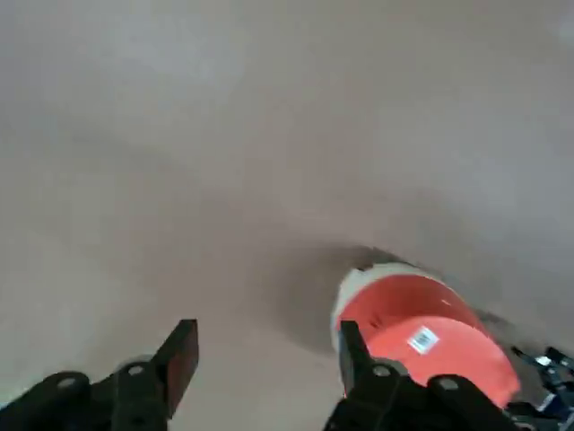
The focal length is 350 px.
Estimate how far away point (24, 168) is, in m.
0.519
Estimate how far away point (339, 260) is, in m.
0.541
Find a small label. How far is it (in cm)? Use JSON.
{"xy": [425, 338], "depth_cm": 36.7}
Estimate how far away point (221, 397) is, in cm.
61.7
